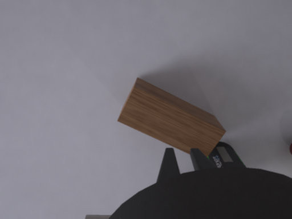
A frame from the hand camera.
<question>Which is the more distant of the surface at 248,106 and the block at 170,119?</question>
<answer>surface at 248,106</answer>
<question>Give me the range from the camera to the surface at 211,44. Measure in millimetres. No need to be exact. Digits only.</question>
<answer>239</answer>
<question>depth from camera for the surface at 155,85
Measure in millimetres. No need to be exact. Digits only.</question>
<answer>260</answer>
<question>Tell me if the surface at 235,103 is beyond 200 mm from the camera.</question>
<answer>Yes.</answer>
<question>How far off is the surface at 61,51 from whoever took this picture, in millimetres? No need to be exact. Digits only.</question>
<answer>248</answer>
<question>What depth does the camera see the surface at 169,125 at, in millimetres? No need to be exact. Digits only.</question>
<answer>228</answer>
